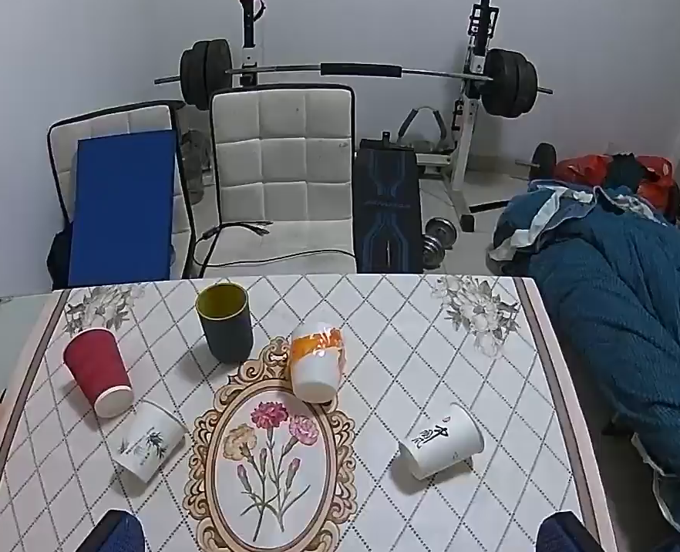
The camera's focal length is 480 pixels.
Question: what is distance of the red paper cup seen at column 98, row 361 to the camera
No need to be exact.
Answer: 60 centimeters

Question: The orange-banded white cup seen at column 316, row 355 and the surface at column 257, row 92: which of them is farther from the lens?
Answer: The surface at column 257, row 92

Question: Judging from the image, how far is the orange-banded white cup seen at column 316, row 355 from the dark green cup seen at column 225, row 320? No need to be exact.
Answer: 13 centimeters

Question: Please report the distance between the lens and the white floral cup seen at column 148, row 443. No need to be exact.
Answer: 52 centimeters

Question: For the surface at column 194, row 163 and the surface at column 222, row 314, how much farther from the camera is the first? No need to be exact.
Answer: 165 centimeters

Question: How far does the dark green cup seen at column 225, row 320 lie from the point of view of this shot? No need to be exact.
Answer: 61 centimeters

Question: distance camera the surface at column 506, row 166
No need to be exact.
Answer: 267 centimeters

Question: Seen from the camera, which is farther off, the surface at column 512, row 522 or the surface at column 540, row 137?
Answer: The surface at column 540, row 137

